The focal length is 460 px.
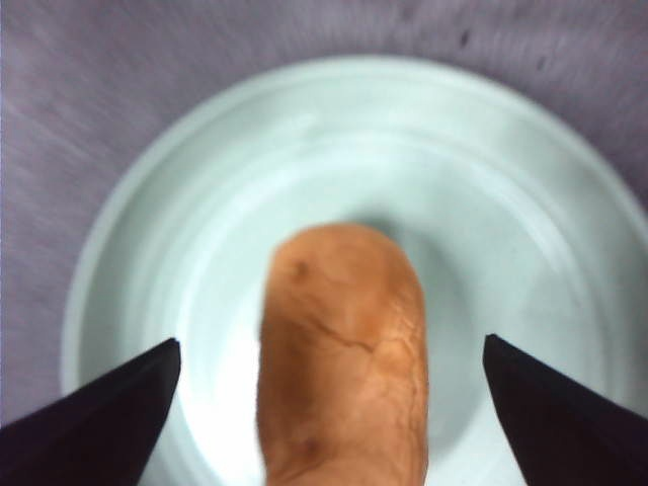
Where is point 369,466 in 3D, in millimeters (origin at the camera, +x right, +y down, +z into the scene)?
(9, 58, 119)

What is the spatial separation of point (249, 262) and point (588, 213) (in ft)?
0.38

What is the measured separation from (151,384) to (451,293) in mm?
100

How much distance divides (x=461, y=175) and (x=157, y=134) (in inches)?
4.86

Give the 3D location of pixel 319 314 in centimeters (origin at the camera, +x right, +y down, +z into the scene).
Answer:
(-0.4, 2.0, 12.3)

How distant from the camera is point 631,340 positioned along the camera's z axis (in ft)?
0.47

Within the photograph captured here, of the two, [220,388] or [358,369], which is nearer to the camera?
[358,369]

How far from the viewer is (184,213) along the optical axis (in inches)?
6.74

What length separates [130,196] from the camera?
0.535 feet

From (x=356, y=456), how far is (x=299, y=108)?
0.11 metres

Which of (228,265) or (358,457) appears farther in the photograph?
(228,265)

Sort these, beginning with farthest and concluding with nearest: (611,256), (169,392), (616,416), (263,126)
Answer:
(263,126) > (611,256) > (169,392) > (616,416)

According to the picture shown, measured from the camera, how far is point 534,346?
15.3 cm

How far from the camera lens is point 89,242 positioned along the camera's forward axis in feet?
0.63

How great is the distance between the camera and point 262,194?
0.17m

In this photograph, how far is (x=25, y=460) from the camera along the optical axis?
0.07 m

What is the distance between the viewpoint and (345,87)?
0.16 meters

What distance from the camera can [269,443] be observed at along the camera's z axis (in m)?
0.12

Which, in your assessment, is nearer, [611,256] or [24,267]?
[611,256]

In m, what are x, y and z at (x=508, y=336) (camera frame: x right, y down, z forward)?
(0.059, 0.032, 0.155)

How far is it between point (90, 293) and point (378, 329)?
0.11 meters

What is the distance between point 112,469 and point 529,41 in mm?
181

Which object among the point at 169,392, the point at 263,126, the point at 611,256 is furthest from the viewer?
the point at 263,126
